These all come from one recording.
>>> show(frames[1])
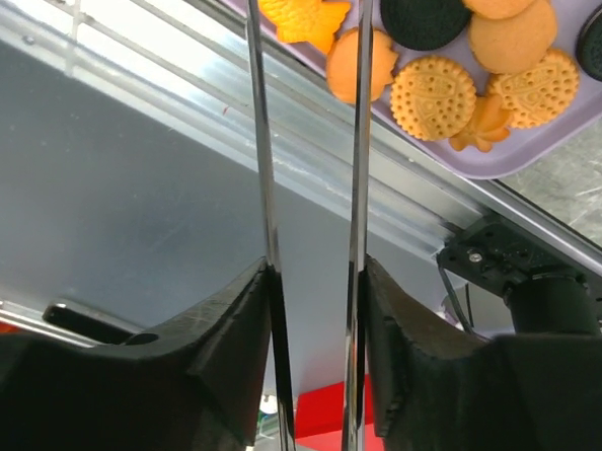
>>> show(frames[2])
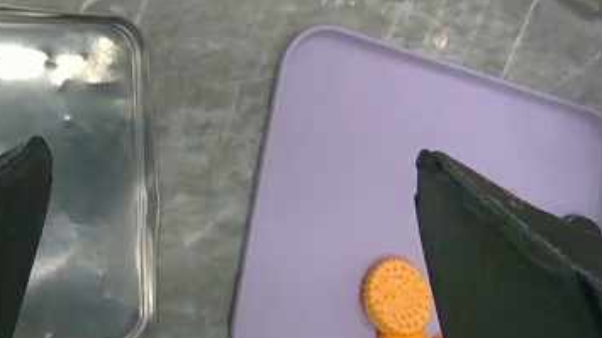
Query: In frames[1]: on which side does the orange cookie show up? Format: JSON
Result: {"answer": "right"}
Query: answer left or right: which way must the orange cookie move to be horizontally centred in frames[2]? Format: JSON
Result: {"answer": "left"}
